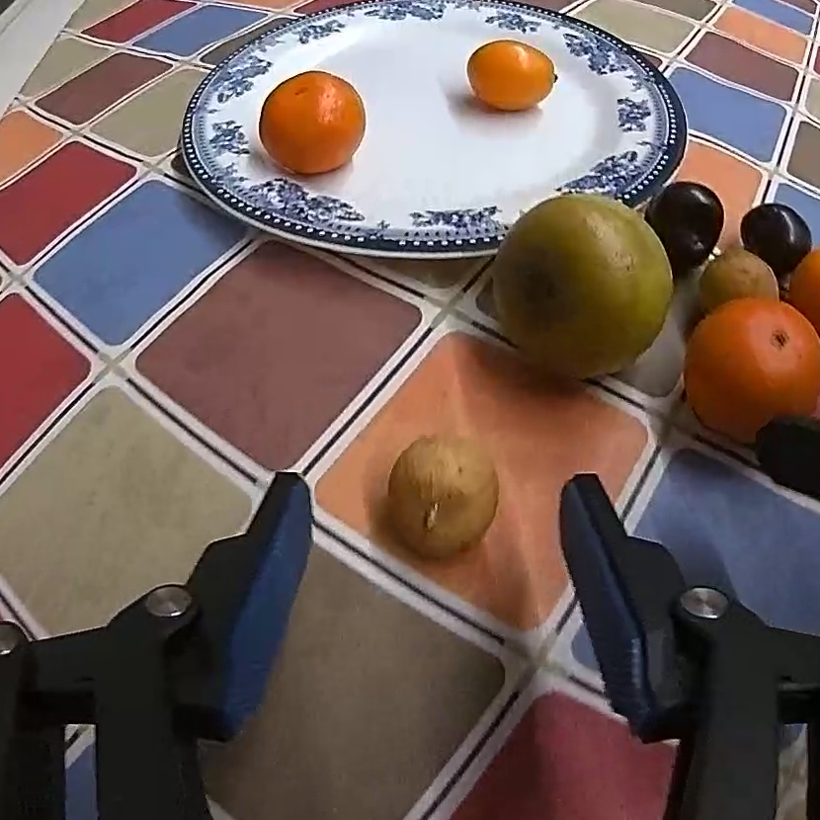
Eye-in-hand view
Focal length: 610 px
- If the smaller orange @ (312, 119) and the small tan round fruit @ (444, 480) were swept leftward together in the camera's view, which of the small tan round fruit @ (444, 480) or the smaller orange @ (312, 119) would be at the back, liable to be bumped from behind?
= the small tan round fruit
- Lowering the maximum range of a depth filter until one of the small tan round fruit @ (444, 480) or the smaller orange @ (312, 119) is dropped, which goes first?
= the smaller orange
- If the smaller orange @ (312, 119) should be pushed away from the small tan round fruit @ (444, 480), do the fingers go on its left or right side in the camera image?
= right
